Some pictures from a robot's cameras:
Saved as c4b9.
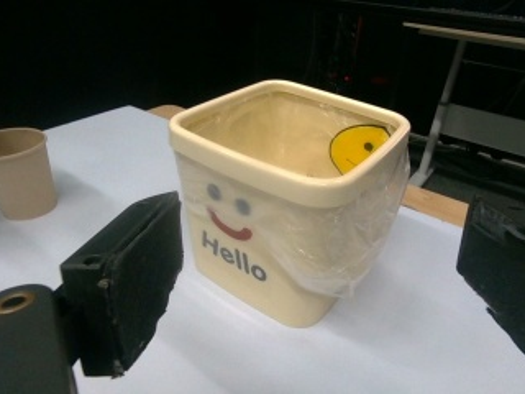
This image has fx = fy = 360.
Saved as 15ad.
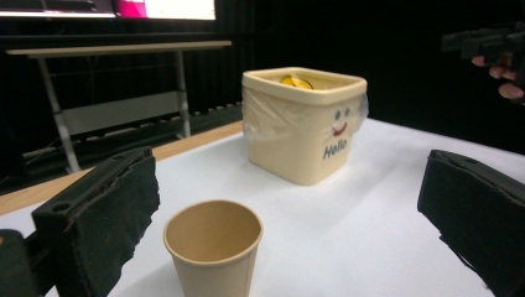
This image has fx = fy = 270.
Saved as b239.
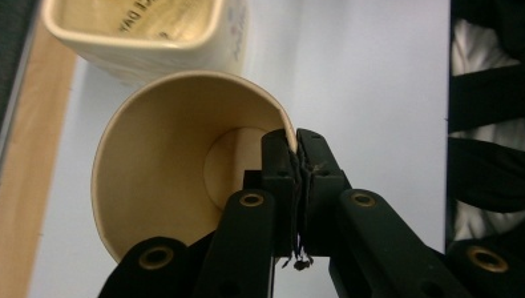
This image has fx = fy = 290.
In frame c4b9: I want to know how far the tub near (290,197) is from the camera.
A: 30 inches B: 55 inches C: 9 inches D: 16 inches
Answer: C: 9 inches
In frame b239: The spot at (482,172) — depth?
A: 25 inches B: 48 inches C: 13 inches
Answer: C: 13 inches
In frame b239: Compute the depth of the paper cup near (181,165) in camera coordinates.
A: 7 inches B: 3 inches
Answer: A: 7 inches
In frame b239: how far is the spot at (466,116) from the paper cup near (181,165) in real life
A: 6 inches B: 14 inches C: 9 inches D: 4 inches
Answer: B: 14 inches
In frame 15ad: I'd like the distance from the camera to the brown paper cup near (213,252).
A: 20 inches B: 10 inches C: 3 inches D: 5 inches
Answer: B: 10 inches
